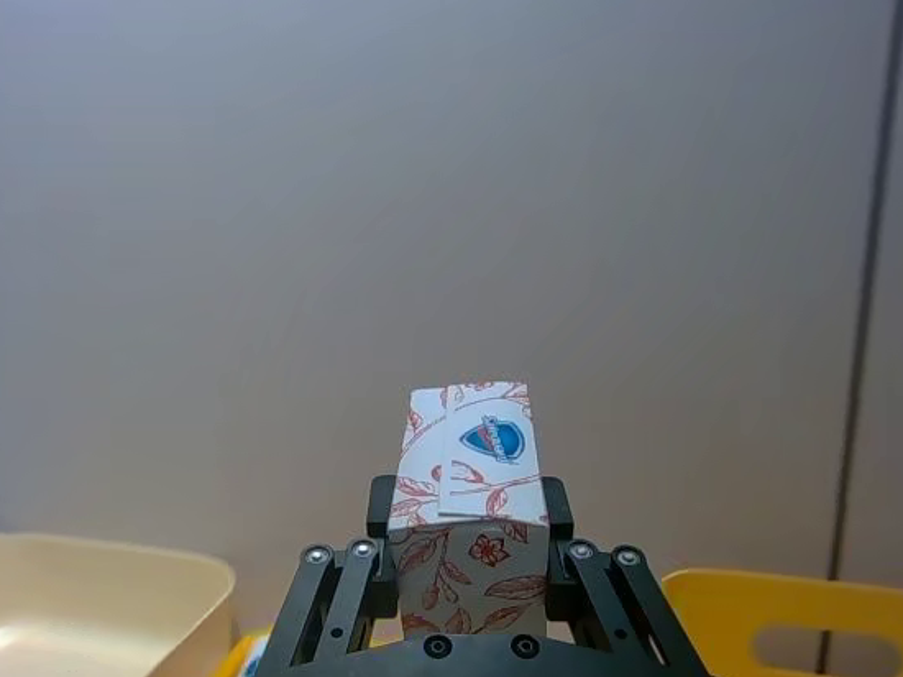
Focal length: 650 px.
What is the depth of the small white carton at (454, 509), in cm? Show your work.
Actual span: about 3.5 cm
Edge pixels: (391, 510), (545, 508)
Apparent span = sqrt((545 - 391)^2 + (510 - 508)^2) = 154 px
Depth = focal length * actual span / apparent span = 650 * 3.5 / 154 = 14.8 cm
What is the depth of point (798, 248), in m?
0.36
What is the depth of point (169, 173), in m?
0.44
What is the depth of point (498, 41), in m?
0.38
